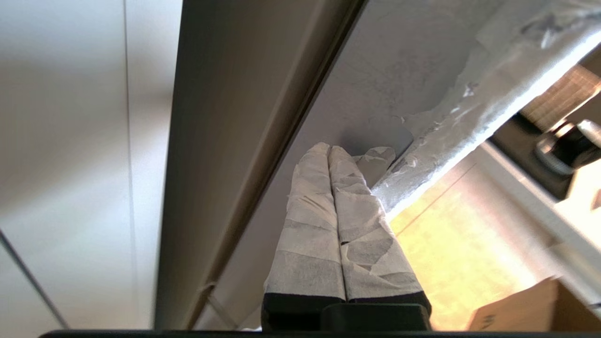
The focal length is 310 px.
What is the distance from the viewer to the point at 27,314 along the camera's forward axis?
0.228 m
